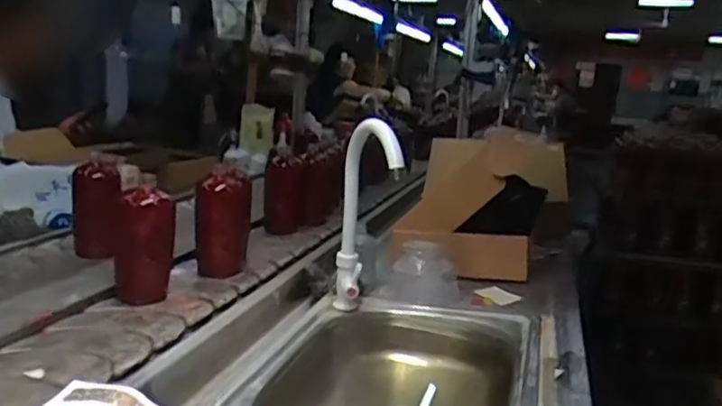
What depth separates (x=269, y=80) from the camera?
2.841m

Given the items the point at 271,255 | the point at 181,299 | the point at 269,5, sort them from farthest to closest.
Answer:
the point at 269,5
the point at 271,255
the point at 181,299

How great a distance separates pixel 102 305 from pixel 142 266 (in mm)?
81

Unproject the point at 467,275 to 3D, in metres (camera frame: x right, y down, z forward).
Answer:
(0.200, 0.136, 1.200)

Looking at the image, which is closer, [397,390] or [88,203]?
[397,390]

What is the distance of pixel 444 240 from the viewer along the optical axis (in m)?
1.162

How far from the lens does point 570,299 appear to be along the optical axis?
43.51 inches

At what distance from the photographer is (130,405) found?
26.08 inches

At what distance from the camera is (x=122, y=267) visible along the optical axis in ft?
3.272

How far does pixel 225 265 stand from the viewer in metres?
1.156

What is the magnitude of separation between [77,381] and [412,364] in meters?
0.459

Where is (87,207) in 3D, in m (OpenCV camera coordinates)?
(-0.515, 0.009, 1.210)

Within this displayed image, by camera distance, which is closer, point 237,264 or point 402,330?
point 402,330

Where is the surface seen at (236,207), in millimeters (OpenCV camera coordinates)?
(-225, 7, 1153)

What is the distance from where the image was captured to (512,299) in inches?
44.20

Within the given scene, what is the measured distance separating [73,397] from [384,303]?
1.781 ft

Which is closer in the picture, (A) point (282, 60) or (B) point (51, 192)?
(B) point (51, 192)

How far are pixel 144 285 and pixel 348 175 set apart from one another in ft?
1.189

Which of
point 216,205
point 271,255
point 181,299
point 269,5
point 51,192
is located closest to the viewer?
point 181,299

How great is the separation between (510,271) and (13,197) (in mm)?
1109

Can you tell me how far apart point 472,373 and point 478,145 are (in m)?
0.804

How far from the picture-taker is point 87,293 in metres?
0.980

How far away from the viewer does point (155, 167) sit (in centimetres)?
184.6
